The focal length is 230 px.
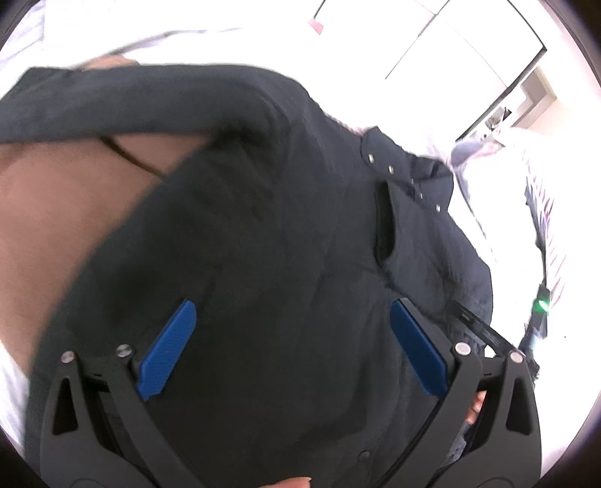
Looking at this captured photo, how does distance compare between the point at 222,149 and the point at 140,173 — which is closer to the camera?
the point at 140,173

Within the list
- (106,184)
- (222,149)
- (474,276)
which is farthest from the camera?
(474,276)

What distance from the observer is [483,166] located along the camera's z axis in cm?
40.2

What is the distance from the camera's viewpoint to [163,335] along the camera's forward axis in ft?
0.244

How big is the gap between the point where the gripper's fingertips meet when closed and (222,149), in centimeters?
14.0

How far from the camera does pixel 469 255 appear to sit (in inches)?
15.63

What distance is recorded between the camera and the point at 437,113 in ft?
5.159

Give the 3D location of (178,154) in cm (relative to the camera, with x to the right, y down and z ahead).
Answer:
(-8.9, -6.9, 15.8)

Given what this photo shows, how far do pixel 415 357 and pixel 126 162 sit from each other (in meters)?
0.208

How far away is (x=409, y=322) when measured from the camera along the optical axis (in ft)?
0.283

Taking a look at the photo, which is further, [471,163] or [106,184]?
[471,163]

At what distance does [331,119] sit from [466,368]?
425 millimetres

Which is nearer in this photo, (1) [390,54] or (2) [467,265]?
(2) [467,265]

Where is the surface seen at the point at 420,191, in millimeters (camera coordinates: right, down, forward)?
(279, -111, 447)

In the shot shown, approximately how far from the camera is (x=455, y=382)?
4.8cm

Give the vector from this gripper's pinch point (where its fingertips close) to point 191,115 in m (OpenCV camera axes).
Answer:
(-0.083, -0.139, 0.026)

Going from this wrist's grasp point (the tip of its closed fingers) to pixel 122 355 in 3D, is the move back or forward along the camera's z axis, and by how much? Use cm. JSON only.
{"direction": "back", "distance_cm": 7.3}

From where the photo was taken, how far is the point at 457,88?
4.281 feet

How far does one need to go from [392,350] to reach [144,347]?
246 millimetres

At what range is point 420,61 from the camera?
127.3 cm

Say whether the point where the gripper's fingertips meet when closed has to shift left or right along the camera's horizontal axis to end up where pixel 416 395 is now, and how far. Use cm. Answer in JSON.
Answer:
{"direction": "right", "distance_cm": 14.5}

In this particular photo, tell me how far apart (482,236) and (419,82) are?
1.775m

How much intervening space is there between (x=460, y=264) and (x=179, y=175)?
0.466m

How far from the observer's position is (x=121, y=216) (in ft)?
0.379

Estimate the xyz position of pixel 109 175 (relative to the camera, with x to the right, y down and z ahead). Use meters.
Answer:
(-0.126, -0.046, 0.118)

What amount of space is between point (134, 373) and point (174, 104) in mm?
186

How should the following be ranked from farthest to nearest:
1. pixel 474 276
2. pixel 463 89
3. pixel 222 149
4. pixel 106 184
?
1. pixel 463 89
2. pixel 474 276
3. pixel 222 149
4. pixel 106 184
